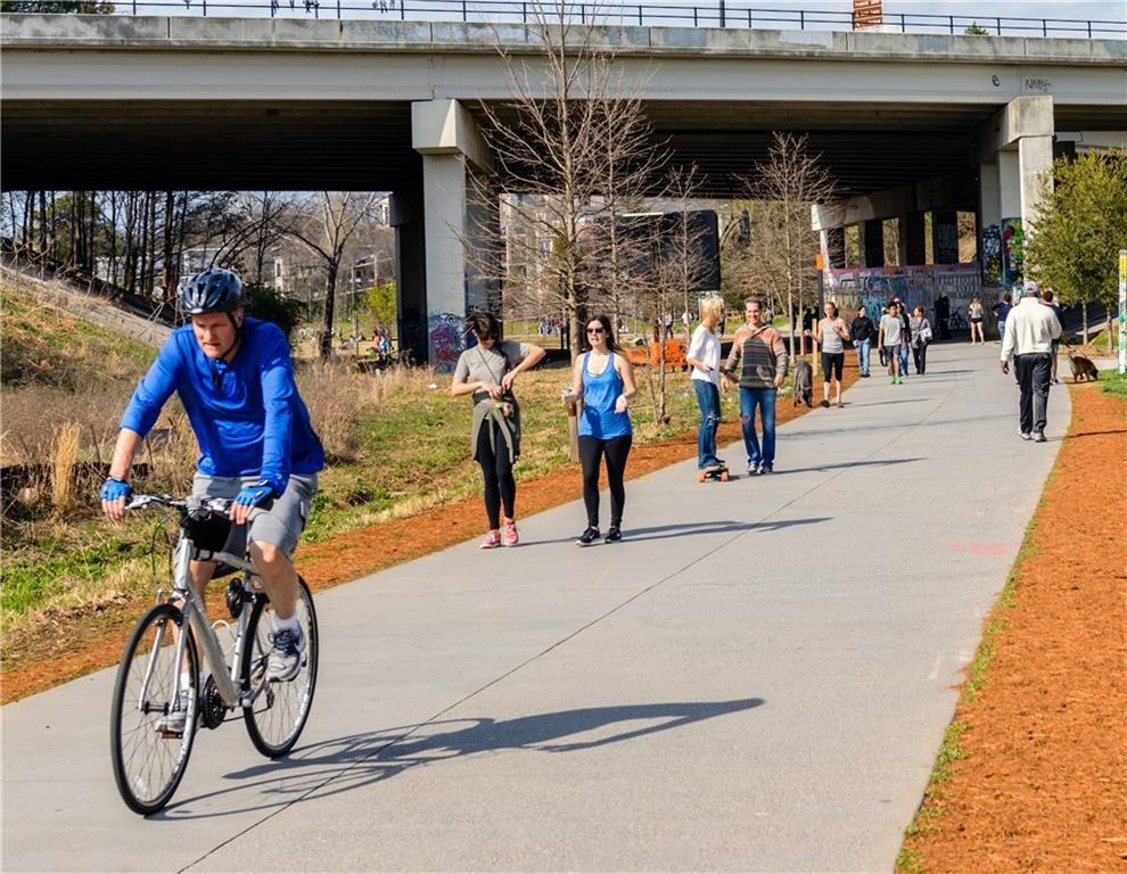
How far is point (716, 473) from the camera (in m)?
16.031
